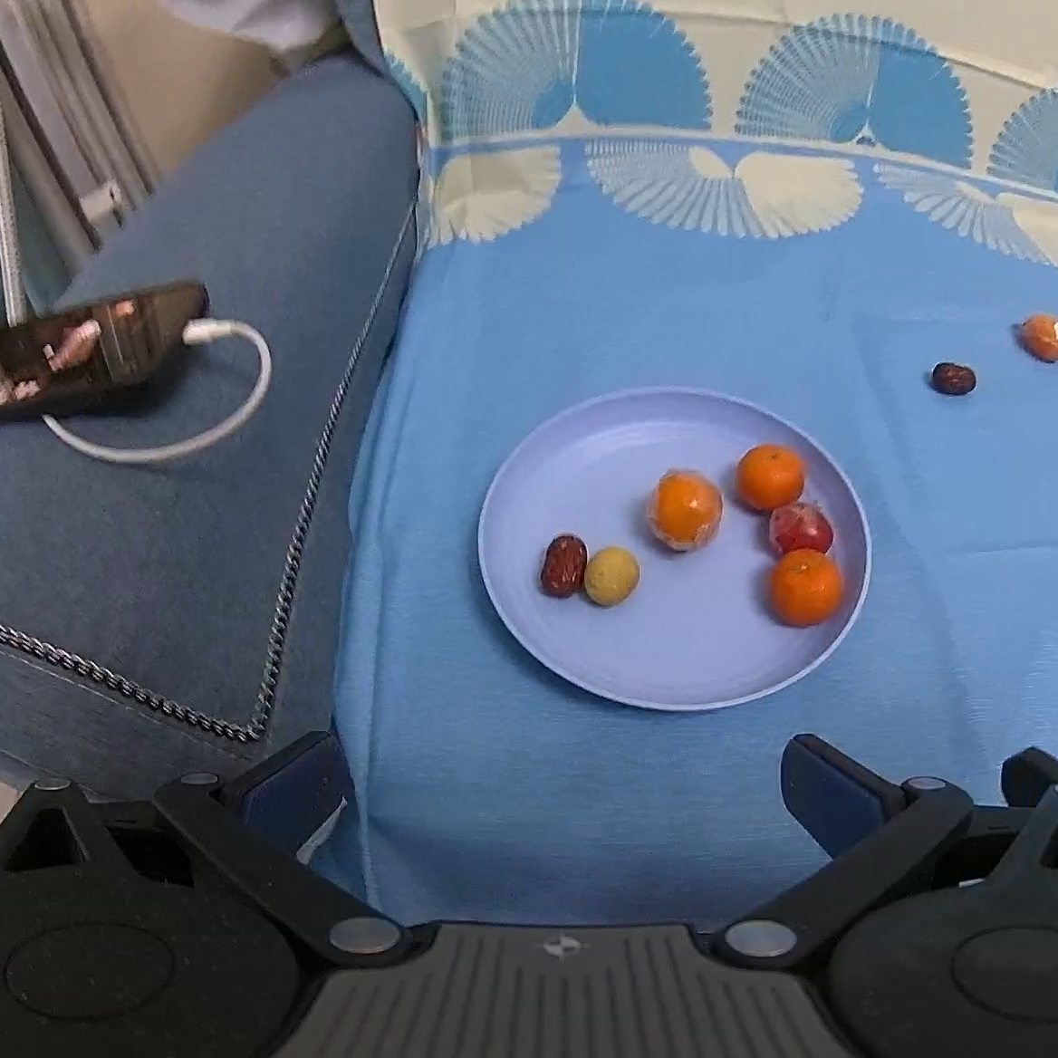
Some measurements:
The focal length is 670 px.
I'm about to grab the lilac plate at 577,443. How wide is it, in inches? 7.9 inches
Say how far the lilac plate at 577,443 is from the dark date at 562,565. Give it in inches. 3.5 inches
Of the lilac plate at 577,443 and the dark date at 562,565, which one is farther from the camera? The lilac plate
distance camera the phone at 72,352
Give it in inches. 9.4 inches
